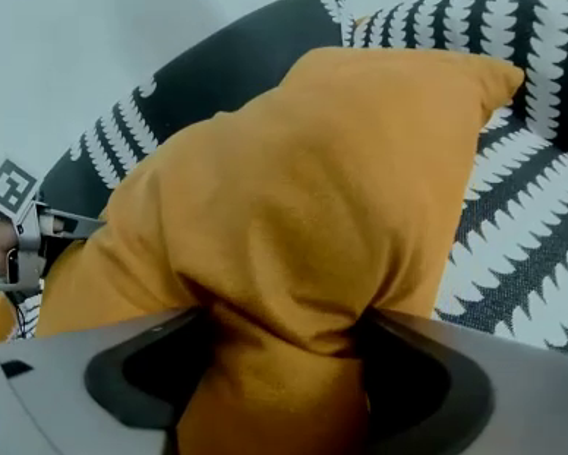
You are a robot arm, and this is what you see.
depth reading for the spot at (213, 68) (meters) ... 0.406
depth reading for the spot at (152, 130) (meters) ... 0.440
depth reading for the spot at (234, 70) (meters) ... 0.412
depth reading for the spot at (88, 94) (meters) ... 0.402
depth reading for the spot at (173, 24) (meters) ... 0.371
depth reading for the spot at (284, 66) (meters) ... 0.414
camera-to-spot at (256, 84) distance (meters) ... 0.425
